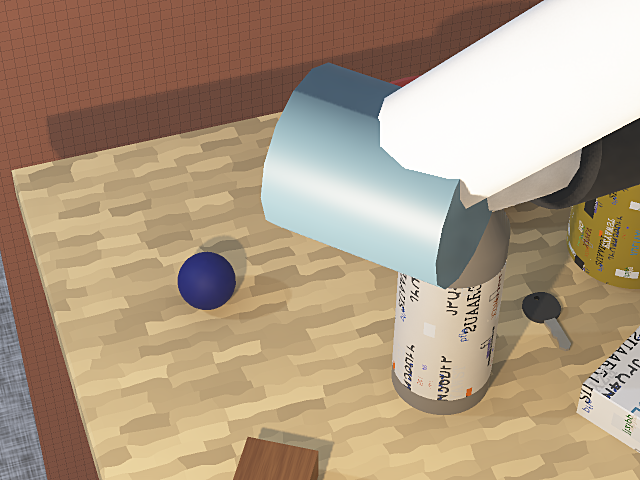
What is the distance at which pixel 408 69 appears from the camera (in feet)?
4.890

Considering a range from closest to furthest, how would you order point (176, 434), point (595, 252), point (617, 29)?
point (617, 29)
point (176, 434)
point (595, 252)

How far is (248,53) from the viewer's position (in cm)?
140.8

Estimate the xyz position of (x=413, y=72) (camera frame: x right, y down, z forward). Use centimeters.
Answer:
(9.4, -16.9, 149.6)

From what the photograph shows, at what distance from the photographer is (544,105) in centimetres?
42.8

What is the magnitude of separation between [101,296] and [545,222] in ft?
1.067

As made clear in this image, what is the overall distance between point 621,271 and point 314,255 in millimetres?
215

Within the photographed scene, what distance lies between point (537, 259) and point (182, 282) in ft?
0.835

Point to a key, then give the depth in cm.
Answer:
(546,315), 101.3 cm

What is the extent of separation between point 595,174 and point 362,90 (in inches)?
3.70

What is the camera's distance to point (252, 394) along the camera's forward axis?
96.6 cm

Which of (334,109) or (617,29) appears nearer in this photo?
(617,29)

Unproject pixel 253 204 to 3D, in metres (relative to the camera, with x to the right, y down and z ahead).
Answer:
(-0.049, -0.026, 1.092)

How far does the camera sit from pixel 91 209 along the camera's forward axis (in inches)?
42.80

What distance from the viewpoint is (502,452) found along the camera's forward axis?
935 millimetres

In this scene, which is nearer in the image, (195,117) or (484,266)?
(484,266)

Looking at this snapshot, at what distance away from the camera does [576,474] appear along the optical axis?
92.3 centimetres

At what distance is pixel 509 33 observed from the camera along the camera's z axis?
1.432 ft
